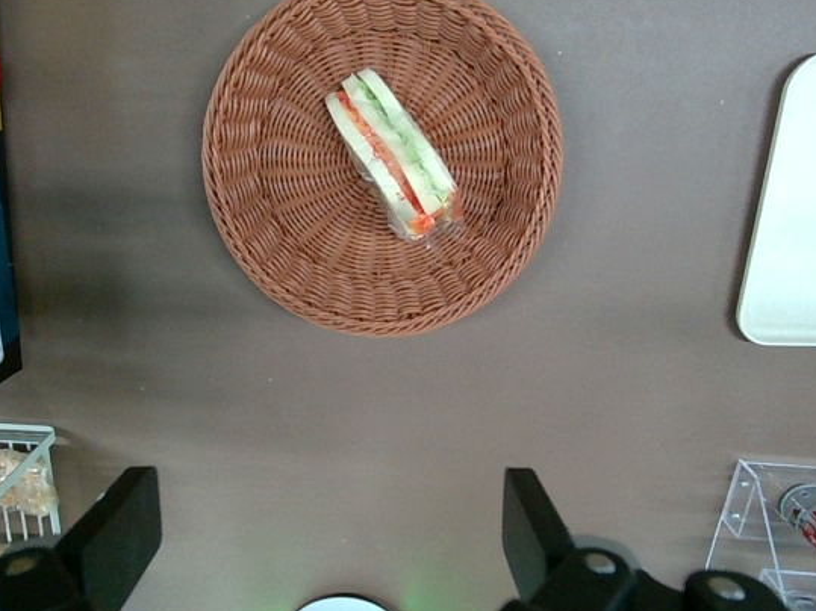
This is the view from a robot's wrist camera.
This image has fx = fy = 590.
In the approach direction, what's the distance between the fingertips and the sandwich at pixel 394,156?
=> 291 millimeters
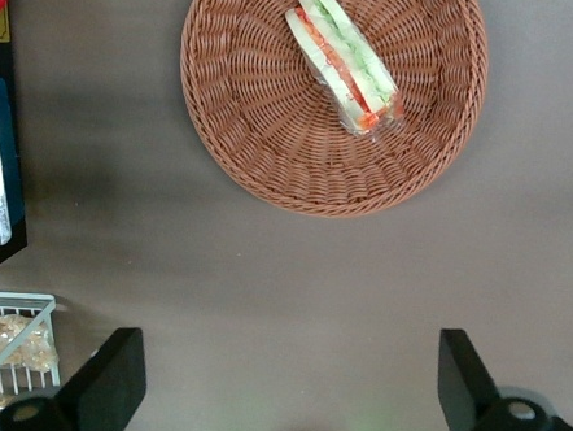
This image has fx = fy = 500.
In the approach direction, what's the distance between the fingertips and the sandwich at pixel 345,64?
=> 293 millimeters
